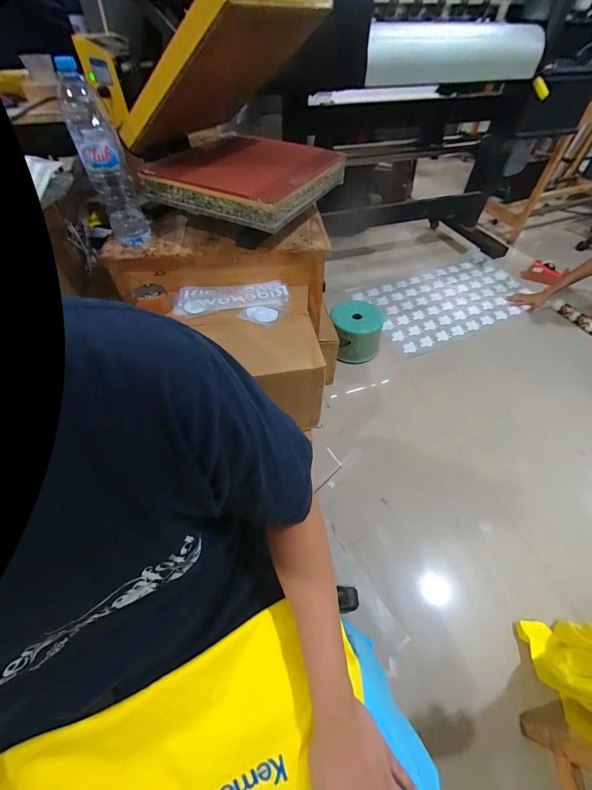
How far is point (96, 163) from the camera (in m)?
0.64
